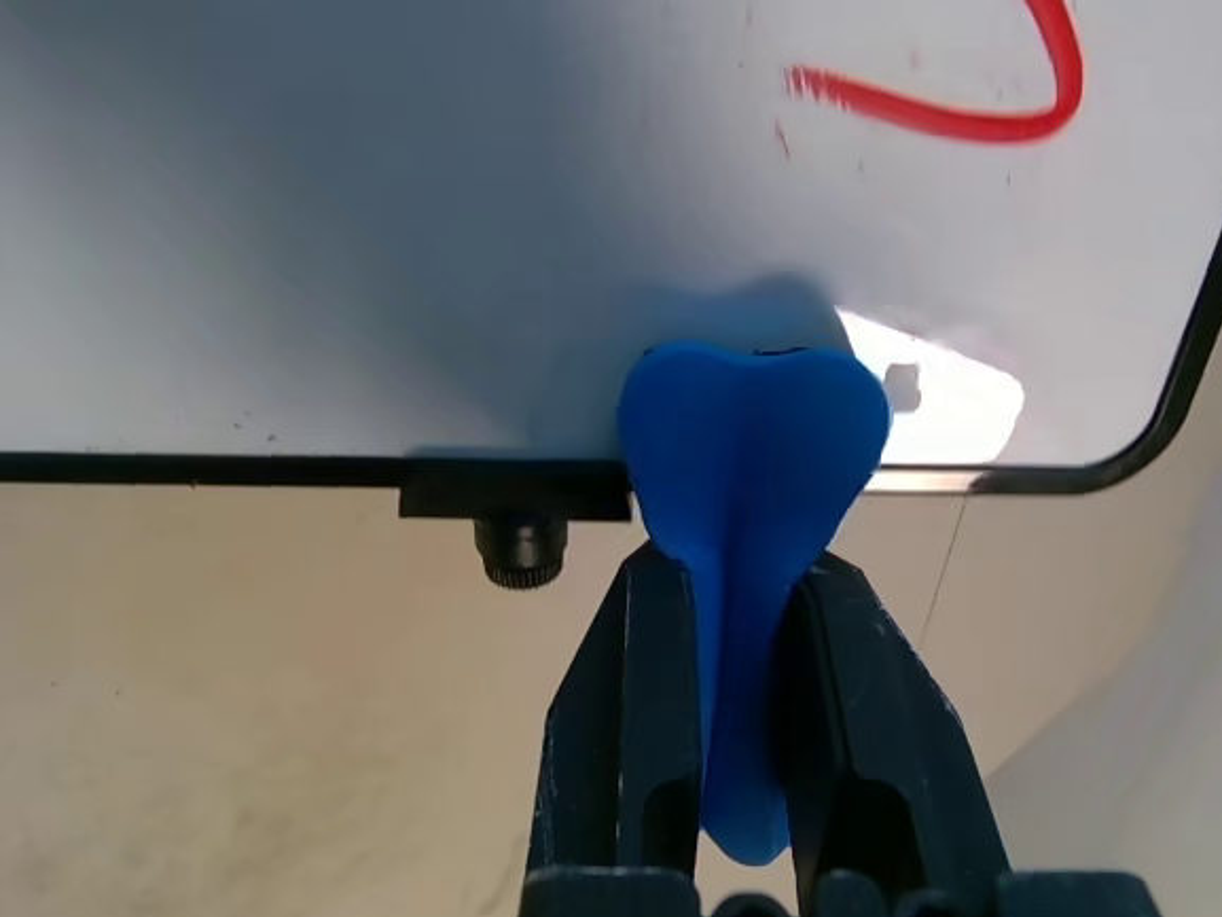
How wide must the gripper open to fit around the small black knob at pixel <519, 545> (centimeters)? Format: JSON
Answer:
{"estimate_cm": 1.4}
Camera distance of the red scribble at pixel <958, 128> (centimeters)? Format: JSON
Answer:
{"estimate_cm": 10.9}
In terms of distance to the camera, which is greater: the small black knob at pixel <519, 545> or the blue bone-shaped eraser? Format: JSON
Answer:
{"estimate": "small black knob"}
